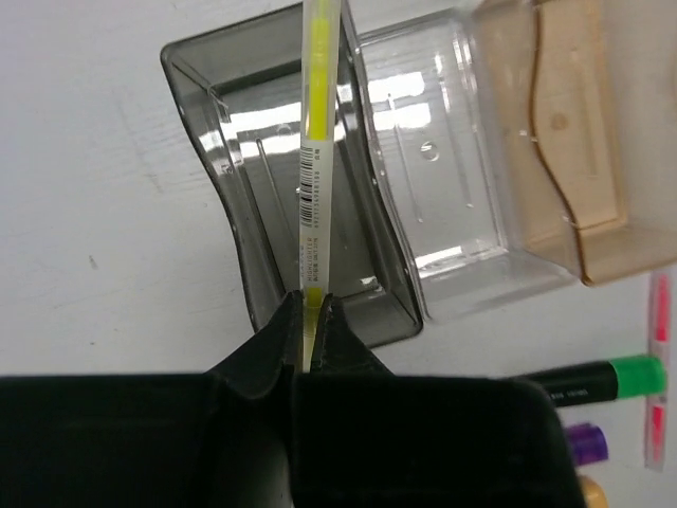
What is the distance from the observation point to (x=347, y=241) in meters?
0.257

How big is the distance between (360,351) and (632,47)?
0.271m

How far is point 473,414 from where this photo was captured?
0.032 meters

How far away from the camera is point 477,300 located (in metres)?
0.269

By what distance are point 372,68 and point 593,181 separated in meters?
0.155

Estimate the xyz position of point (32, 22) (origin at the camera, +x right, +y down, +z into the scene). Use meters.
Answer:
(-0.165, -0.130, 0.227)

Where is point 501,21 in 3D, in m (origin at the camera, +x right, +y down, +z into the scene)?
(0.099, -0.136, 0.237)

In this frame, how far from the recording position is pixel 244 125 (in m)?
0.240

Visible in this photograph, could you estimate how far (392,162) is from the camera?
250 millimetres

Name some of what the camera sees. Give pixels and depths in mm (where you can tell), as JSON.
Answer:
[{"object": "tan container", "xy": [603, 243], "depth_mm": 266}, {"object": "dark grey container", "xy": [201, 116], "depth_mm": 204}, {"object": "thin pale yellow stick", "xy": [314, 127], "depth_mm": 124}, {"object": "clear container", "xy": [465, 270]}]

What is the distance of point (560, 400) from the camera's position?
0.271 metres

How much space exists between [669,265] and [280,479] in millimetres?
309

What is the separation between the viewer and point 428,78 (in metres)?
0.241

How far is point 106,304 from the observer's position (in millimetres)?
260

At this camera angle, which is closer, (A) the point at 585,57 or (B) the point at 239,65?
(B) the point at 239,65

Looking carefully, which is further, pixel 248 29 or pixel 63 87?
pixel 63 87

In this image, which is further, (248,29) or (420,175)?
(420,175)

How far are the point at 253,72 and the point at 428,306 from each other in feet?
0.579
